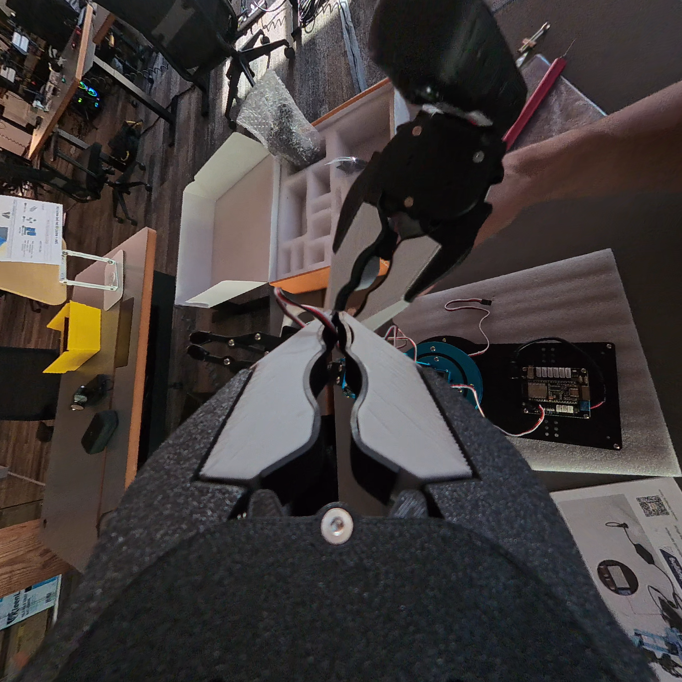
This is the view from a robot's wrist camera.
shallower of the surface at [170, 205] and the surface at [661, 83]: The surface at [661, 83].
shallower of the surface at [403, 287] and the surface at [304, 185]: The surface at [403, 287].
shallower of the surface at [560, 231] and the surface at [274, 357]: The surface at [274, 357].
the surface at [456, 397] distance to camera: 8.4 cm.
dist the surface at [661, 83] to the surface at [403, 287]: 51.8 cm.
measured distance the surface at [560, 231] to the surface at [456, 397]: 46.5 cm.
